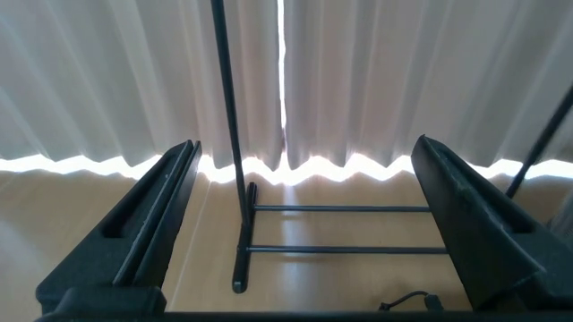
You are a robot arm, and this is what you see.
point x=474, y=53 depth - 34.4 in
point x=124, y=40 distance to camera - 35.5 in
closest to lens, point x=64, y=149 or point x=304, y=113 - point x=304, y=113
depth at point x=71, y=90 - 39.4 in
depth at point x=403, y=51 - 34.4 in
